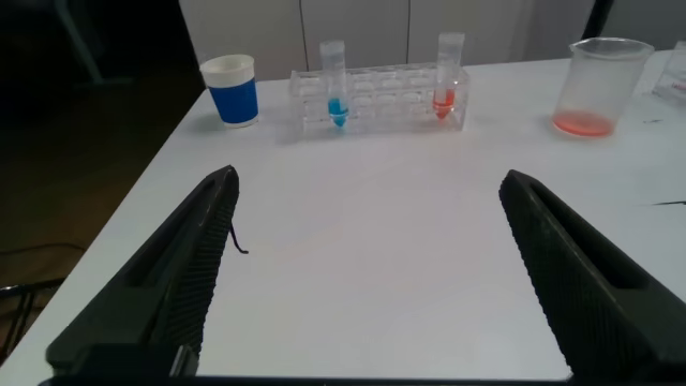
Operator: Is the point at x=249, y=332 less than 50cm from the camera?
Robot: yes
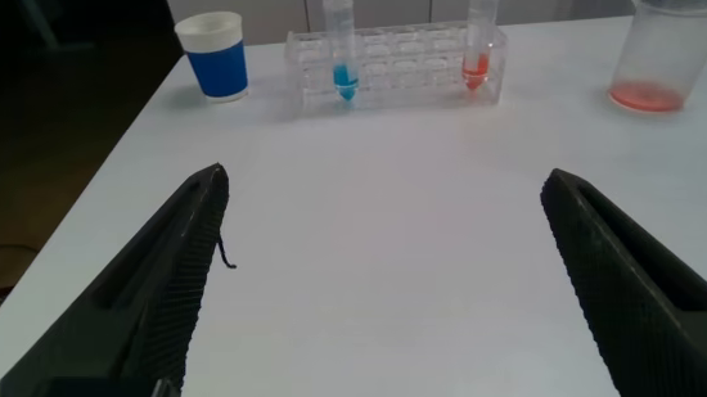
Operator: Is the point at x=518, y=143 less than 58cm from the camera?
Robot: yes
